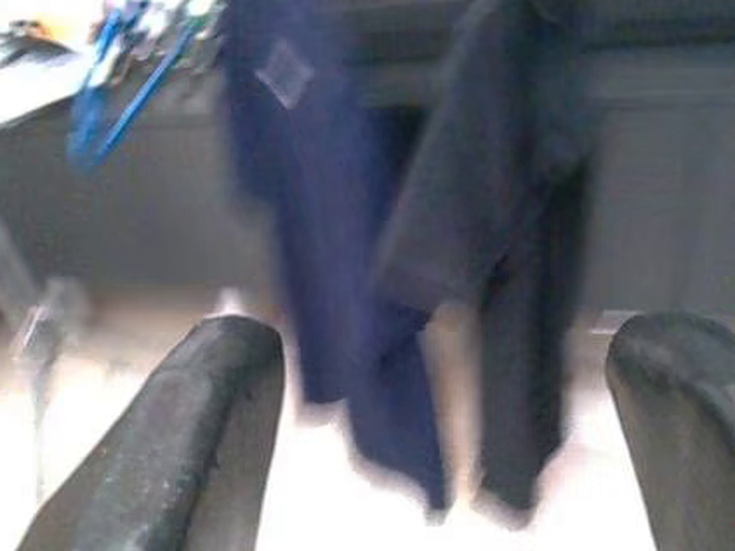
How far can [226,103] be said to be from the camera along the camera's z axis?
0.771 meters

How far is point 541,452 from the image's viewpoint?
80.0cm

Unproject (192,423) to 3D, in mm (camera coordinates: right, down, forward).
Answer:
(-17, 15, 69)

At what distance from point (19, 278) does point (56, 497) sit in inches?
40.81

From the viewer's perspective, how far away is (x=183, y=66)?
3.582ft

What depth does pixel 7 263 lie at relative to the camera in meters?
0.981

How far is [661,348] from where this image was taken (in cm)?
8.7

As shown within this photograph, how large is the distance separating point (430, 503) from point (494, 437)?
142 millimetres

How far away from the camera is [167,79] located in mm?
1061

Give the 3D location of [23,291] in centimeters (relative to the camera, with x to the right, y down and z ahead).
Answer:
(-47.9, 2.2, 99.9)

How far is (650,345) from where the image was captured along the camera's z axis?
0.090m

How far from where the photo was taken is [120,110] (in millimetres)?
1024

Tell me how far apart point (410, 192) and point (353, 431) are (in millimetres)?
409

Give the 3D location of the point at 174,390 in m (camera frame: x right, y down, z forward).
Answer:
(-0.020, 0.012, 0.074)

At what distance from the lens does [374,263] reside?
0.564m
